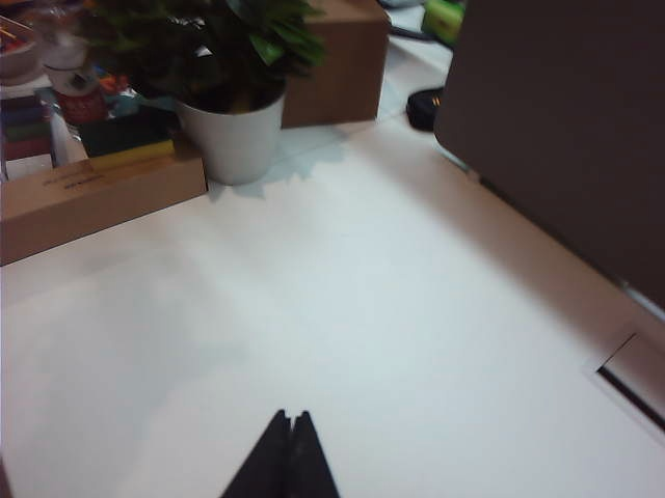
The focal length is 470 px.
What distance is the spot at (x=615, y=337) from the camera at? about 0.59 metres
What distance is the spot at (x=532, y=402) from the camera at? about 0.52 metres
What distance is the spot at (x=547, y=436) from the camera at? about 0.50 metres
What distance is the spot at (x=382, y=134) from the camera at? about 0.83 metres
